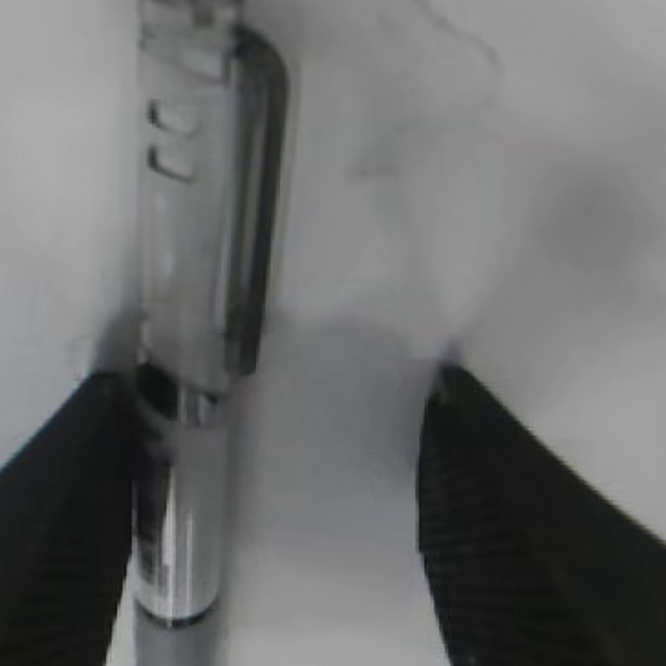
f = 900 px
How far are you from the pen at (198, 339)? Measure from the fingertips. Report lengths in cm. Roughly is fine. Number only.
2
